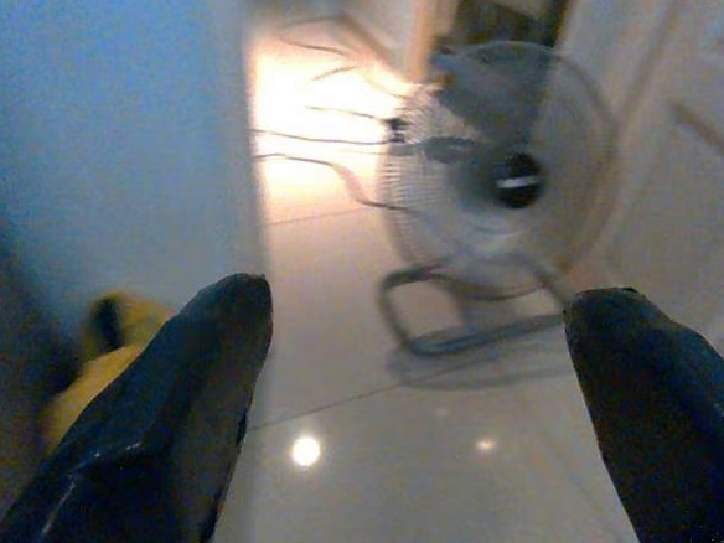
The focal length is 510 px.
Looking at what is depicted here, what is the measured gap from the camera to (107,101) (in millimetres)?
577

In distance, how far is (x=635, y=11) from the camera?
2.884ft

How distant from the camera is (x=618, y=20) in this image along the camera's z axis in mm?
928

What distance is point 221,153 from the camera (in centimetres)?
66.4

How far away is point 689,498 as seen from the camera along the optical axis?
0.210 feet

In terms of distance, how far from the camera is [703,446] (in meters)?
0.06

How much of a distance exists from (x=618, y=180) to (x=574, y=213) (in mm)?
116

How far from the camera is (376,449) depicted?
33.25 inches

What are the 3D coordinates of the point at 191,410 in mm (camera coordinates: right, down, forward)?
(-22, 18, 66)

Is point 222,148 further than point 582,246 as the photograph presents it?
No

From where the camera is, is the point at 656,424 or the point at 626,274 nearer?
the point at 656,424

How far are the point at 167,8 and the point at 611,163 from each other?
0.78 m

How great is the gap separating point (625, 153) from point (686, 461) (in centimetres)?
99.6

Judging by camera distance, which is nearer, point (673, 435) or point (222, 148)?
point (673, 435)

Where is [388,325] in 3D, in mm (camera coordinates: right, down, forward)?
(54, 107, 1016)

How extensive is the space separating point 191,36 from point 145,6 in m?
0.05

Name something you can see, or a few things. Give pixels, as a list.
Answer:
- yellow bag (97, 350)

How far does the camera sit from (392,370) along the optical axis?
94.3 cm
